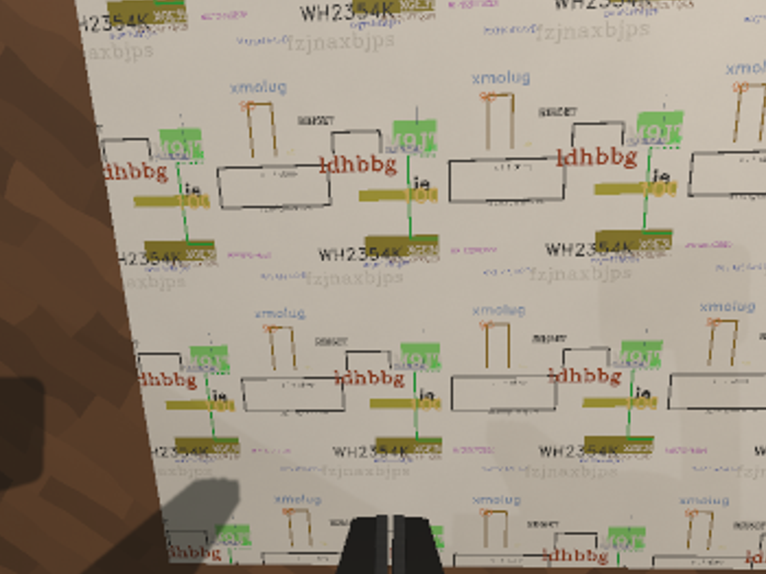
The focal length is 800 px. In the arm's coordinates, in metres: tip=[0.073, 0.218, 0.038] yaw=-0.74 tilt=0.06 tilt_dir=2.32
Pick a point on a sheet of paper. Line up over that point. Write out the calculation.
Sheet of paper: at (508, 220)
Where the gripper would land: (414, 302)
Offset right in the picture ~ 0.024 m
Offset up in the picture ~ 0.024 m
Picture right, in the arm's axes = (cos(yaw), sin(yaw)) = (cos(-0.74), sin(-0.74)) = (0.738, -0.674)
Picture up, in the arm's axes = (-sin(yaw), cos(yaw)) = (0.674, 0.738)
Move = offset right * picture right + offset up * picture up = 0.024 * (0.738, -0.674) + 0.024 * (0.674, 0.738) = (0.034, 0.002) m
Goal = tip + move = (0.073, 0.218) + (0.034, 0.002) = (0.107, 0.220) m
Distance to move = sqrt(0.034**2 + 0.002**2) = 0.034 m
Lined up before the move (within 0.02 m)? 0.034 >= 0.02, so no
